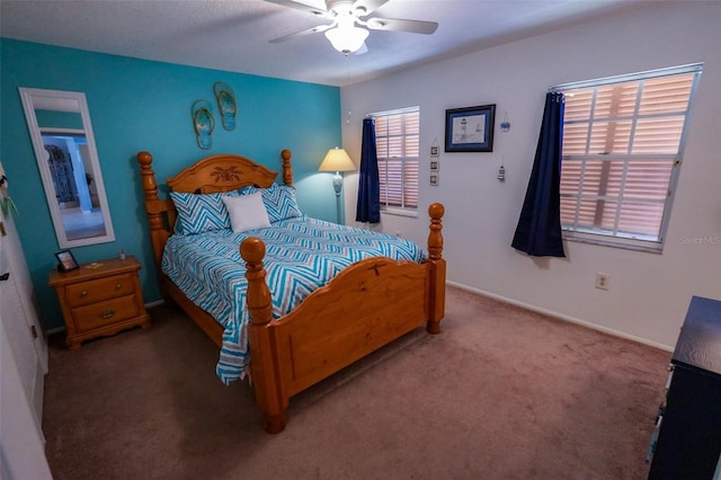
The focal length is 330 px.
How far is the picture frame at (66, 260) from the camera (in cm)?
242.6
